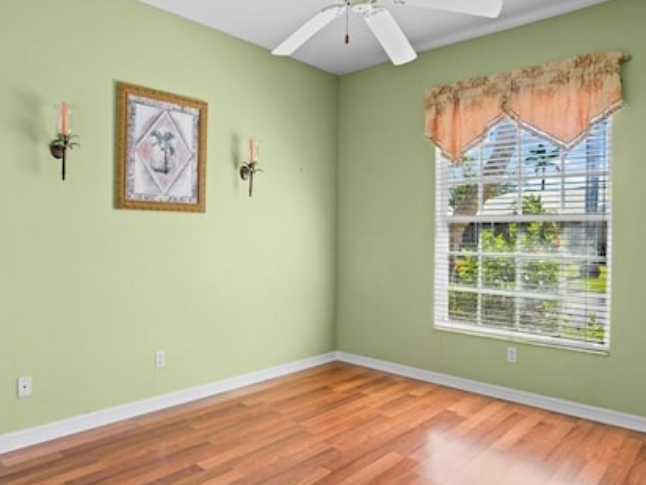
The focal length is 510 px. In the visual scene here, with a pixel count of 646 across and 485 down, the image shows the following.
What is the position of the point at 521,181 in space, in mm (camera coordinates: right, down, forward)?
(1426, -441, 3649)

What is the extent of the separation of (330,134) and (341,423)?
8.57ft

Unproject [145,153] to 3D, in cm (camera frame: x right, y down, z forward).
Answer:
(-117, -59, 333)

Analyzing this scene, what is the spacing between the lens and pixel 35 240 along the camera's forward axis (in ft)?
9.42

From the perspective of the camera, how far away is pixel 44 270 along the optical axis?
291 centimetres

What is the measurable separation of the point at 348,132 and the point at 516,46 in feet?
5.30

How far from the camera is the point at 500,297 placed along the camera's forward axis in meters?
3.80

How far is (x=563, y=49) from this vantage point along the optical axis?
11.2ft

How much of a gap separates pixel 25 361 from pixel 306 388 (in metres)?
1.92

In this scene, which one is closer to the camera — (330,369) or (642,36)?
(642,36)

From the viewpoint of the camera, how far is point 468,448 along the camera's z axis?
2869 mm

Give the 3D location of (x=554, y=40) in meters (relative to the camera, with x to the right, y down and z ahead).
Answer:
(1.58, -1.39, 3.46)

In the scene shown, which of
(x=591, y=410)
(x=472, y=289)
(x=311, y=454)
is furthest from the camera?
(x=472, y=289)

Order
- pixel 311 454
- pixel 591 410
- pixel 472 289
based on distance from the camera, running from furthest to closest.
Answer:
pixel 472 289 > pixel 591 410 > pixel 311 454

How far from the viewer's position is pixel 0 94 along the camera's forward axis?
8.92 feet

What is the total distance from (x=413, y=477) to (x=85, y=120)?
2.73m

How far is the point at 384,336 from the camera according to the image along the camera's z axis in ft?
14.6

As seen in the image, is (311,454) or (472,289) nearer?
(311,454)

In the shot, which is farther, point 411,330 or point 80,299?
point 411,330

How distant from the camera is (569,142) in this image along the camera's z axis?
131 inches

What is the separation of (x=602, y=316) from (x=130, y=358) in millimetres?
3080

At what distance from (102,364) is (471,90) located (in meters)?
3.20

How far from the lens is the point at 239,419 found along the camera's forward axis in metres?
3.26
